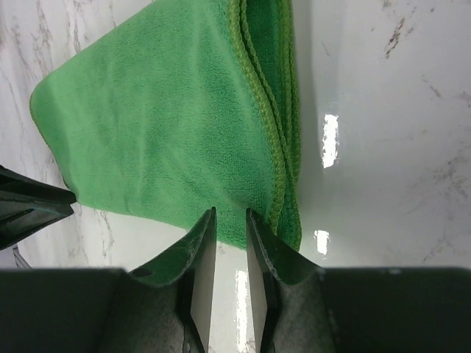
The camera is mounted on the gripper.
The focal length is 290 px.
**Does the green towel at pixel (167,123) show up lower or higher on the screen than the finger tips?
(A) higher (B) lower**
A

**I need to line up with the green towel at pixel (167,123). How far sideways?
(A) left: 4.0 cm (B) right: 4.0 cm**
A

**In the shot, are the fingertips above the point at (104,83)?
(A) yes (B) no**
B

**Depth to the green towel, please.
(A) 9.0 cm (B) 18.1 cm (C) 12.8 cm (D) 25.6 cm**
B

